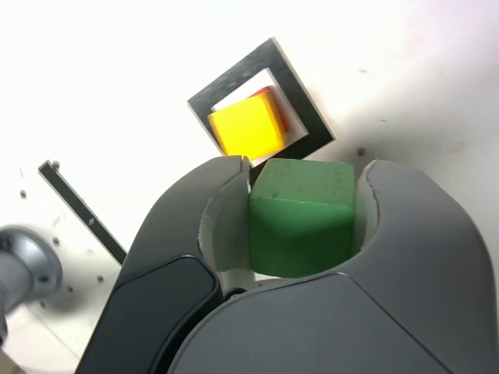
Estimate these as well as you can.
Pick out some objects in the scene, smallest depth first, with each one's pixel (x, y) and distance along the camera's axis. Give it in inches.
- yellow cube: [251, 128], 8.1 in
- black square frame: [269, 55], 10.4 in
- red cube: [284, 119], 11.1 in
- black strip: [52, 176], 13.3 in
- gray metal cylinder: [30, 269], 14.4 in

